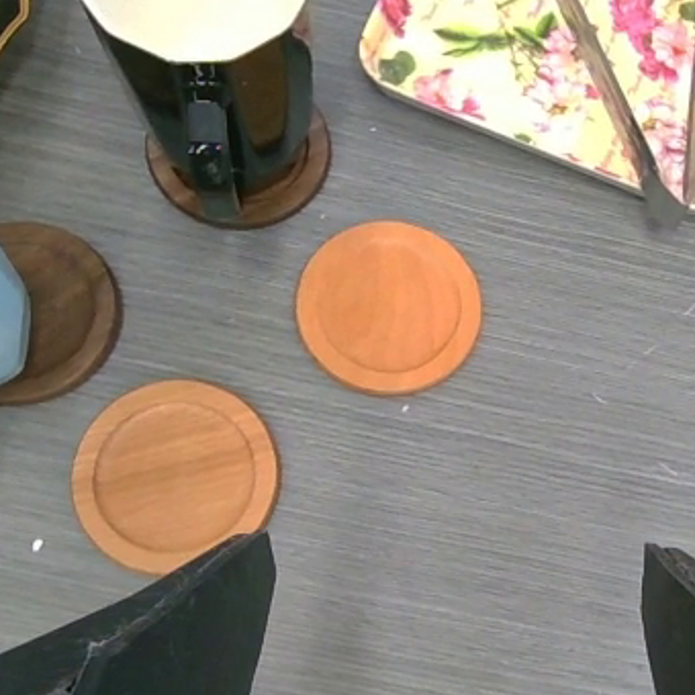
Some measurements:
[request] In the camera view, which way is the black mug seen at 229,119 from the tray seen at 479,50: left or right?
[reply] left
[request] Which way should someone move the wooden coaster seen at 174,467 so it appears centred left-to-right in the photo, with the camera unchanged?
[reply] right
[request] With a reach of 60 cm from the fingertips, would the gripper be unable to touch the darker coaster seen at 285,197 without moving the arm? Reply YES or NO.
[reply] NO
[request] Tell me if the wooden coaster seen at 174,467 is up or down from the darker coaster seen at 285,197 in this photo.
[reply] down
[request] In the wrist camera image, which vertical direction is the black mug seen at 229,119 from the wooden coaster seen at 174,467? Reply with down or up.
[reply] up
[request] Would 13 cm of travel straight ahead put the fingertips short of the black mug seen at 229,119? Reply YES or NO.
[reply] YES
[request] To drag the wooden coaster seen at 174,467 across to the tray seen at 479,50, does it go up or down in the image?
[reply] up
